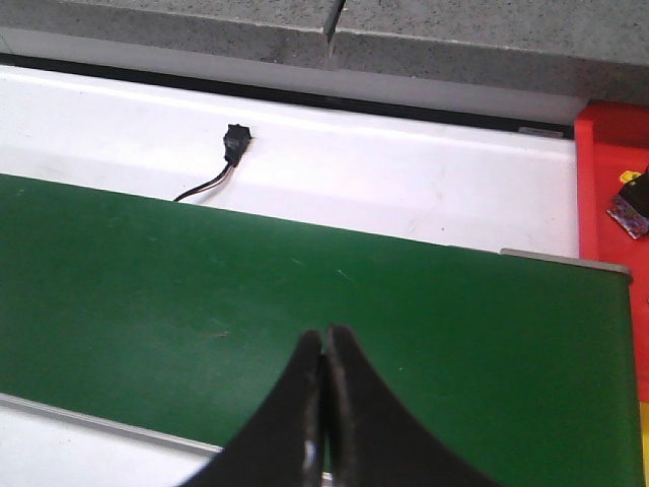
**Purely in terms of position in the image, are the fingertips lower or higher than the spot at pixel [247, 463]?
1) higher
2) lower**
1) higher

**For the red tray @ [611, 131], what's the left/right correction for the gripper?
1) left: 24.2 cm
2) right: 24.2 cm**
2) right: 24.2 cm

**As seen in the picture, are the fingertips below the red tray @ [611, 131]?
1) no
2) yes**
2) yes

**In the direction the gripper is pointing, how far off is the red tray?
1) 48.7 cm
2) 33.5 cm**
2) 33.5 cm

